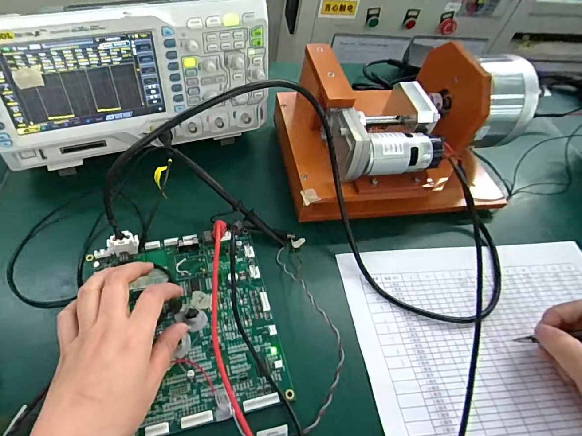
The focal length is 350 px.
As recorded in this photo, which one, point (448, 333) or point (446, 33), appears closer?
point (448, 333)

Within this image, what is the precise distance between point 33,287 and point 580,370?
1.601 feet

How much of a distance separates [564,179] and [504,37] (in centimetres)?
71.1

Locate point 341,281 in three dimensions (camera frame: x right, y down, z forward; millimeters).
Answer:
(51, 67, 395)

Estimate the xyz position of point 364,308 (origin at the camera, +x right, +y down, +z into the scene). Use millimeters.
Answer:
(72, 92, 382)

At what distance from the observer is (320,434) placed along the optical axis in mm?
304

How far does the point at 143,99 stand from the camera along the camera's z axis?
37.5 cm

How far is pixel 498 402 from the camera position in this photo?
34.6 cm

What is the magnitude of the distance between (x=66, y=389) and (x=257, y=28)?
379 mm

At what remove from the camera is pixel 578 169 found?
563 mm

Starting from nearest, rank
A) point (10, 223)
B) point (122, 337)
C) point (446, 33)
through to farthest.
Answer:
1. point (122, 337)
2. point (10, 223)
3. point (446, 33)

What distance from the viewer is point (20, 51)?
0.968 feet

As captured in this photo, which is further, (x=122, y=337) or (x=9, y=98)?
(x=9, y=98)

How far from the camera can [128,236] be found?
342 millimetres

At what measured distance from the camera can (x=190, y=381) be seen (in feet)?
1.017

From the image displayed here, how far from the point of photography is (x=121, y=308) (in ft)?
0.903

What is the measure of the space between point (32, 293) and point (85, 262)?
55mm

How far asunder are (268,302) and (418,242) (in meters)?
0.232

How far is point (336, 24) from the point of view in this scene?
37.19 inches

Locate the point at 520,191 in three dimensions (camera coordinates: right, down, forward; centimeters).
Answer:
(31.2, -4.0, 53.0)

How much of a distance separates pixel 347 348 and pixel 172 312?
0.562 feet

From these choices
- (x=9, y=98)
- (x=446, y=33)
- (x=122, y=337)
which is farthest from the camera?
(x=446, y=33)

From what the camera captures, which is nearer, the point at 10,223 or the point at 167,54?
the point at 167,54
